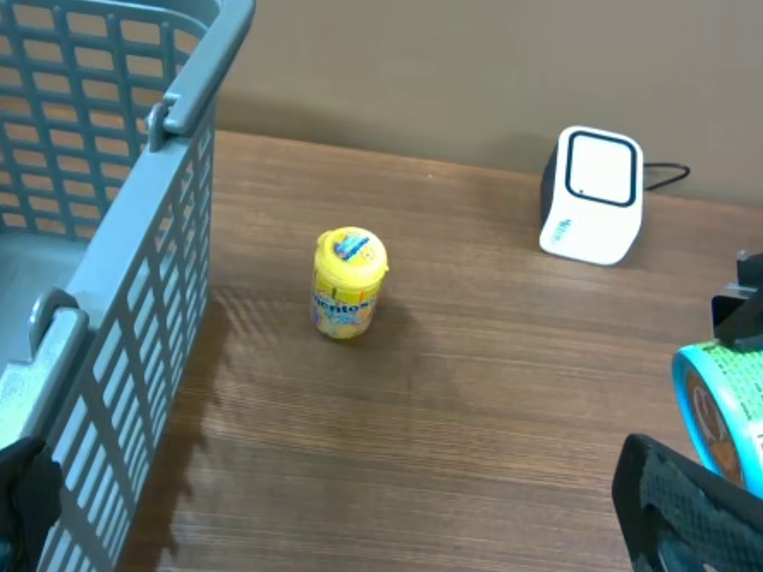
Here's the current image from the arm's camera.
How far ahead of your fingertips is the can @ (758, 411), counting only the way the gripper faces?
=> About 3.8 in
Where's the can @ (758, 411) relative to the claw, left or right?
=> Right
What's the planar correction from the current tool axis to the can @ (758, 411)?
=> 6.4 in to the right, then 2.8 in down
